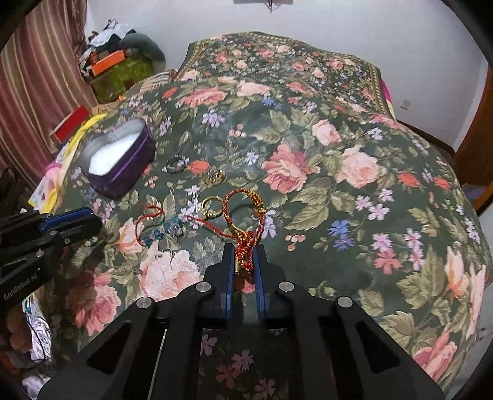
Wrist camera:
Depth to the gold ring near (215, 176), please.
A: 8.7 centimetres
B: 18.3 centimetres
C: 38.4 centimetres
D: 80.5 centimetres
B: 18.3 centimetres
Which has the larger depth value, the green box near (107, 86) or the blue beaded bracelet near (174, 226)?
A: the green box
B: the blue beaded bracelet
A: the green box
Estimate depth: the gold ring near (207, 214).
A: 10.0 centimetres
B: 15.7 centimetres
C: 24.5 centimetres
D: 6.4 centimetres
B: 15.7 centimetres
